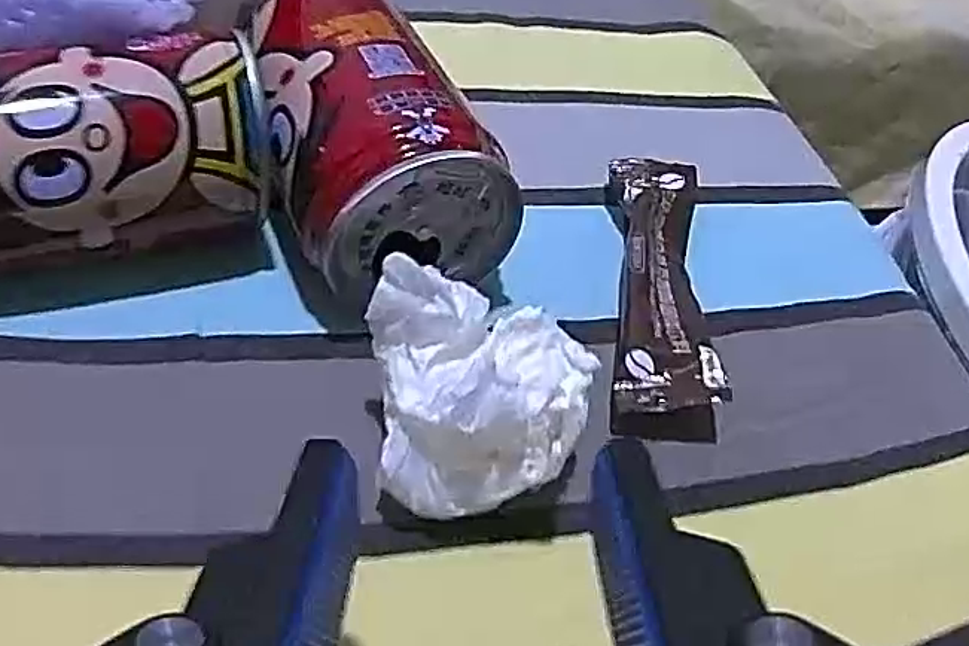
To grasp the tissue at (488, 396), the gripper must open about 3.8 cm.
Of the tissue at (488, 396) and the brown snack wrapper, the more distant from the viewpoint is the brown snack wrapper.
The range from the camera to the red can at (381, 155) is 19.0 cm.
